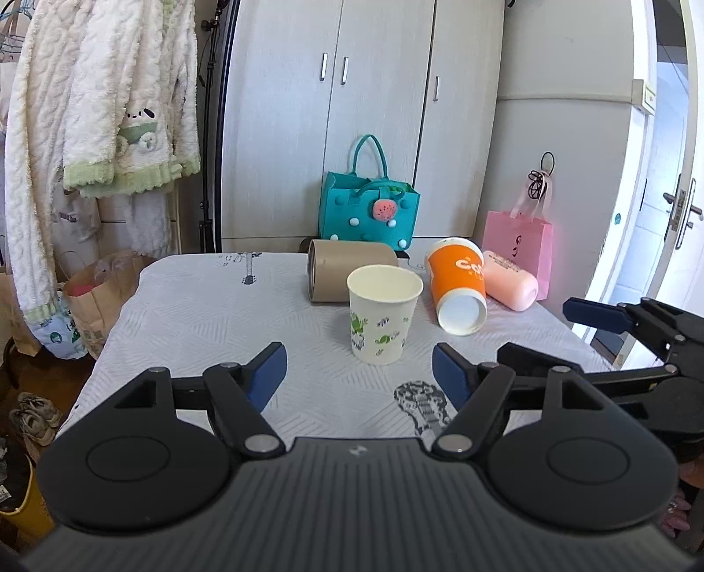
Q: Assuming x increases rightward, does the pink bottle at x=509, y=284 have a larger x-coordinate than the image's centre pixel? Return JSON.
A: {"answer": "yes"}
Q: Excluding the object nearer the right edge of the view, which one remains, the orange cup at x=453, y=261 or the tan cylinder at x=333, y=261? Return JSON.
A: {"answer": "the tan cylinder"}
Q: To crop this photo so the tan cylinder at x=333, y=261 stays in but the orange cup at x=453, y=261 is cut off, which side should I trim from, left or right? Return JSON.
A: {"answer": "right"}
